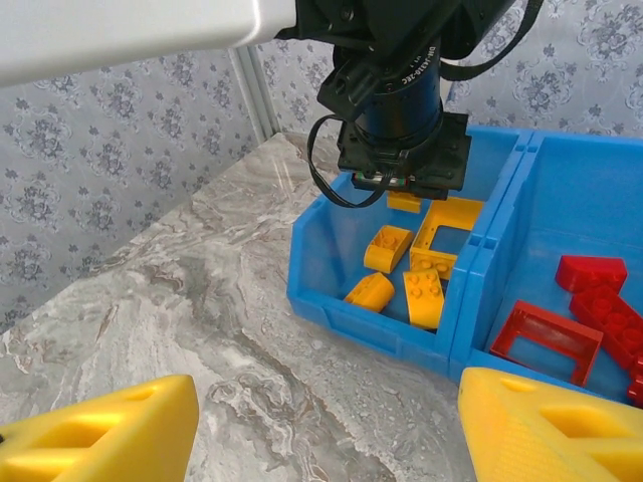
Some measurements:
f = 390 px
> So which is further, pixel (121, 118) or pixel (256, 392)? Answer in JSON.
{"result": "pixel (121, 118)"}
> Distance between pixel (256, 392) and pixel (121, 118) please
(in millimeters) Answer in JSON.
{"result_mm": 452}
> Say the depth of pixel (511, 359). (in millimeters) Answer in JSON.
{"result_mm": 319}
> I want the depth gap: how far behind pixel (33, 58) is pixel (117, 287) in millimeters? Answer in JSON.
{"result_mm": 384}
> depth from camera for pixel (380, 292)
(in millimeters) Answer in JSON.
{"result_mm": 371}
